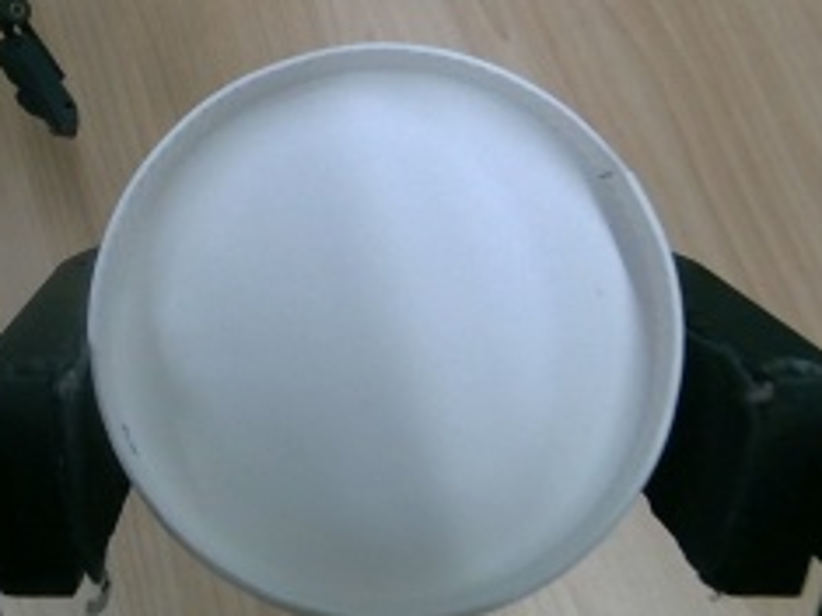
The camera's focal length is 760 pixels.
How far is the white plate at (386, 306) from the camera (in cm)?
7.6
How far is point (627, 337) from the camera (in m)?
0.077
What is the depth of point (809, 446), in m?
0.070
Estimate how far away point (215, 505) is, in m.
0.075
